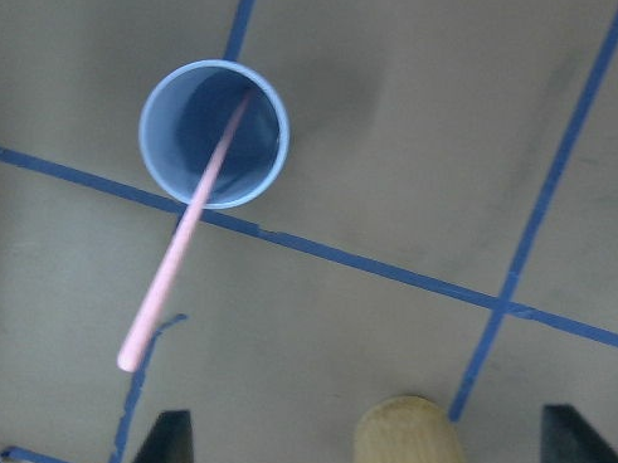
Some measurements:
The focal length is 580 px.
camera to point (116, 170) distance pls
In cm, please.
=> 42.3 cm
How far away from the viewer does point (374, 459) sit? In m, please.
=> 0.403 m
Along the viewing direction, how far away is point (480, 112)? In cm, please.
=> 39.8 cm
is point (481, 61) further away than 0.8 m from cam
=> no
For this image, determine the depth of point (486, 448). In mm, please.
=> 465 mm
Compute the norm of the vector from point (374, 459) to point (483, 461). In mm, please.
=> 119 mm
